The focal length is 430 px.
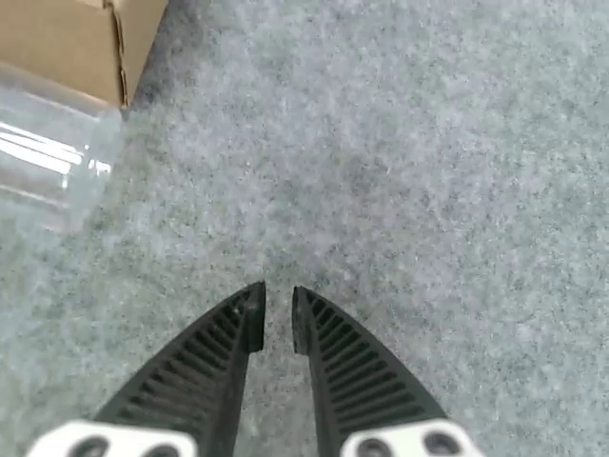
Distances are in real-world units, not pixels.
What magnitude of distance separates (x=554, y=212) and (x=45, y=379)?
0.234 meters

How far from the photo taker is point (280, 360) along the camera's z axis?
0.520ft

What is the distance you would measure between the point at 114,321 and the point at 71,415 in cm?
3.0

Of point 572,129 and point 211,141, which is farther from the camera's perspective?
point 572,129

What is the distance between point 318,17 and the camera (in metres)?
0.207

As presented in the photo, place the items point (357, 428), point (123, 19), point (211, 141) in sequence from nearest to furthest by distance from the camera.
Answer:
point (357, 428) < point (123, 19) < point (211, 141)

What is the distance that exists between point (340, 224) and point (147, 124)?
86mm

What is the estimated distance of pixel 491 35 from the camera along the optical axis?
0.244m

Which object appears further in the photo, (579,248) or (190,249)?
(579,248)

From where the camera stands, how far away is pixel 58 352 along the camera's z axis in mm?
137

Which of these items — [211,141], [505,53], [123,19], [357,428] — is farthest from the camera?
[505,53]

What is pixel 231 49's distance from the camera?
7.37 inches

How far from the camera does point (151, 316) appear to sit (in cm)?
14.9

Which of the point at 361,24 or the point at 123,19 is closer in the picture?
the point at 123,19

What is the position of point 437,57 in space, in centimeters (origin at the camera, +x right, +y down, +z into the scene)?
(6.5, -9.0, 22.5)

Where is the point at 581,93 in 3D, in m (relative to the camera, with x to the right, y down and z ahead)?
(0.161, -0.081, 0.257)

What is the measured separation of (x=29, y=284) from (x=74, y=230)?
0.022 meters

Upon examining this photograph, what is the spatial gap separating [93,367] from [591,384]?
0.702 feet

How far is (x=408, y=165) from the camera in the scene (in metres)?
0.201

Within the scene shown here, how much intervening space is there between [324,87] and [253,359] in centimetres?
12.3

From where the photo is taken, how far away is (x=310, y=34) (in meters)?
0.203

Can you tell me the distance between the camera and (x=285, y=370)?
6.23 inches

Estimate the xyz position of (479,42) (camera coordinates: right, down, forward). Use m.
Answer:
(0.092, -0.104, 0.239)
